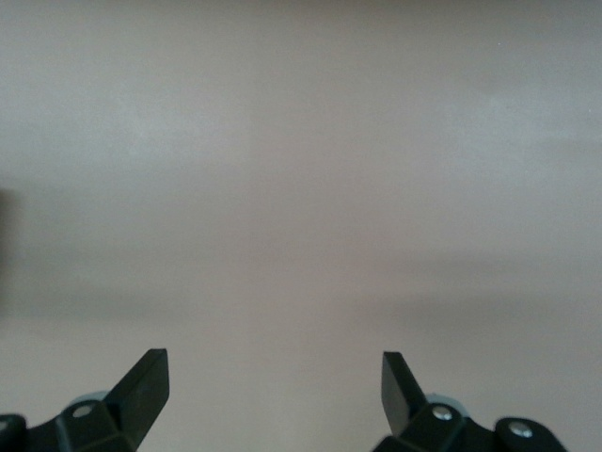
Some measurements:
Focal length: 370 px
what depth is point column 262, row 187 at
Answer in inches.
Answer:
22.2in
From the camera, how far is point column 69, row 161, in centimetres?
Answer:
56.1cm
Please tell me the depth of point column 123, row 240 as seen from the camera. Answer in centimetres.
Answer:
57.4cm
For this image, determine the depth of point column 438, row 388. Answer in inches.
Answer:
23.3in
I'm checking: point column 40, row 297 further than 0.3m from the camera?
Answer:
yes
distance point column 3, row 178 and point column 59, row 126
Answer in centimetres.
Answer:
12.3cm
